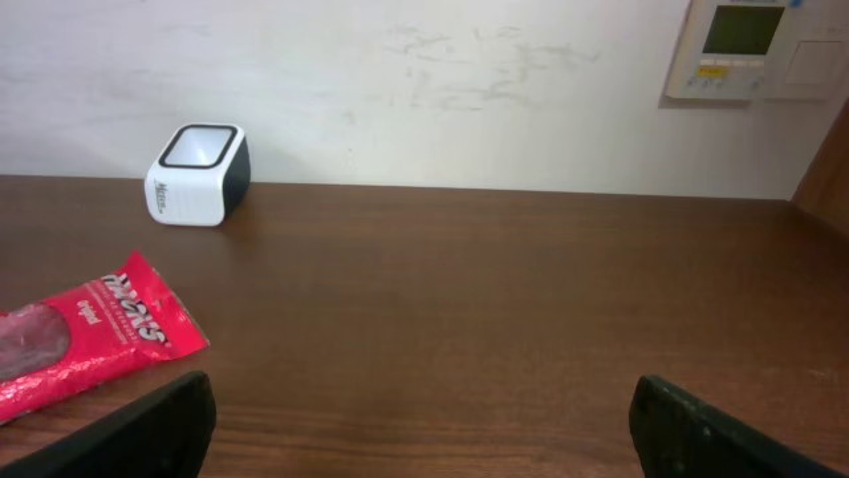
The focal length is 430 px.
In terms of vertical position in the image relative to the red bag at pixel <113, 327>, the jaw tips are further down.
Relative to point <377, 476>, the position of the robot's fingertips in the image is higher.
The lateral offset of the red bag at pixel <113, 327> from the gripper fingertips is 22.5 centimetres left.
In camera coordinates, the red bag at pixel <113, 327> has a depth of 31.1 centimetres.
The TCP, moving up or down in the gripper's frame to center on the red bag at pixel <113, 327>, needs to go 11.8 centimetres down.
